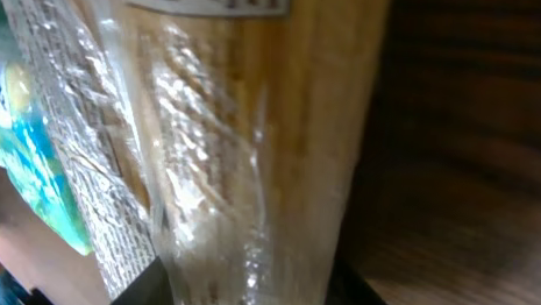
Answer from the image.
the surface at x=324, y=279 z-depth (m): 0.074
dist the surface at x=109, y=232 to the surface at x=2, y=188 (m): 0.263
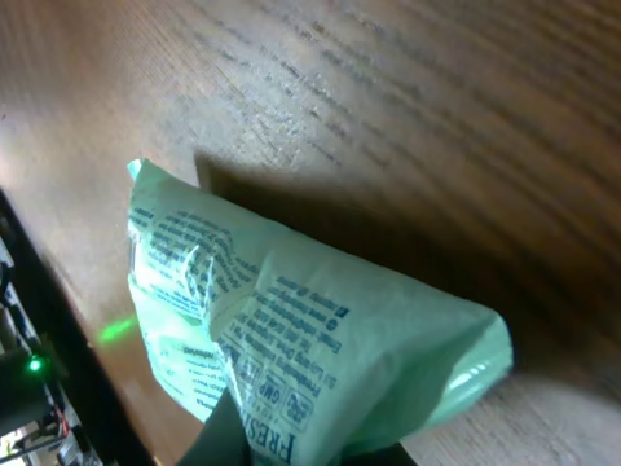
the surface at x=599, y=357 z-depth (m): 0.072
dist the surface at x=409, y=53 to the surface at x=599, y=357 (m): 0.063
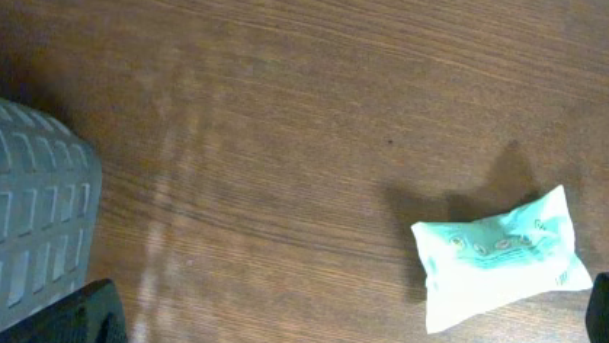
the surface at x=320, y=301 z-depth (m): 0.379
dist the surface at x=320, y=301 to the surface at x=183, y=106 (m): 0.187
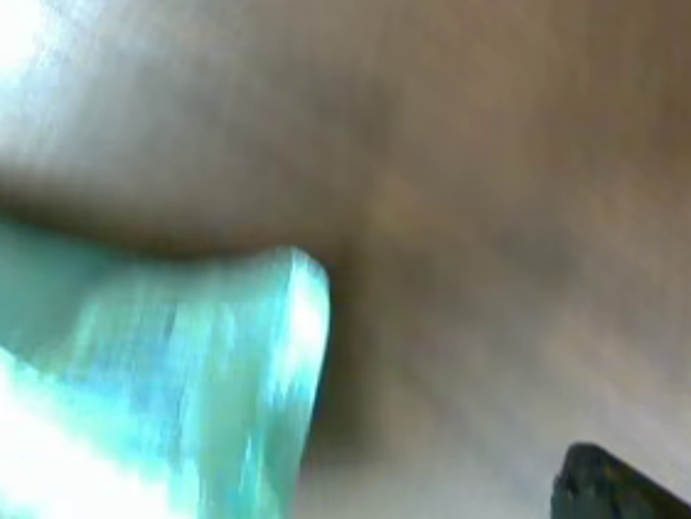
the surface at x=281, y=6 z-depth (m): 0.126
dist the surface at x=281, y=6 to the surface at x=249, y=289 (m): 0.053
